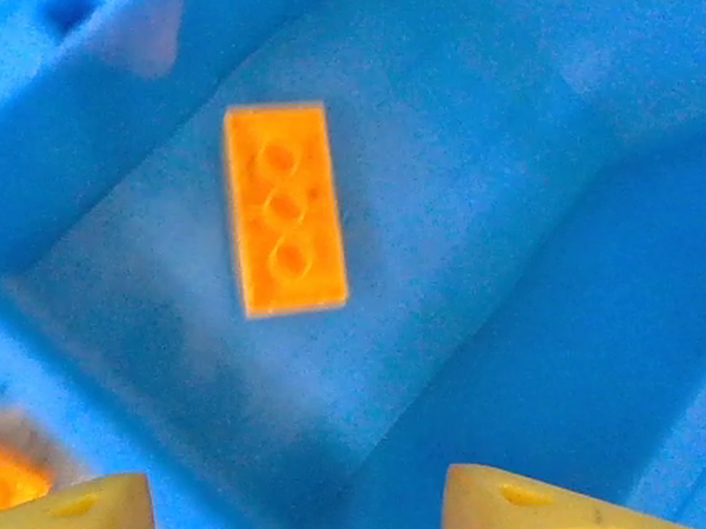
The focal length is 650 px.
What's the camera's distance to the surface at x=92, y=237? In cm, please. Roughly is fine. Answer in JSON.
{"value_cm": 20}
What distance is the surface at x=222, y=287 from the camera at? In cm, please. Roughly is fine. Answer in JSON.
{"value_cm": 22}
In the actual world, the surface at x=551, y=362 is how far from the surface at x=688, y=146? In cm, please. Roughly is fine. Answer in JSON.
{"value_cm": 10}
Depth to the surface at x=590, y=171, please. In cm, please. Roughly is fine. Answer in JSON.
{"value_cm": 27}
